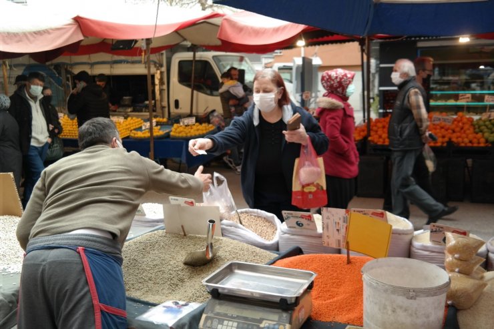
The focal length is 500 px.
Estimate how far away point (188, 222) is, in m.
2.764
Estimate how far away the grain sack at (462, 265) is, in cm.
187.5
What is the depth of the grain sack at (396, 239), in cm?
254.1
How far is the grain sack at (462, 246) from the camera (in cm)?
186.8
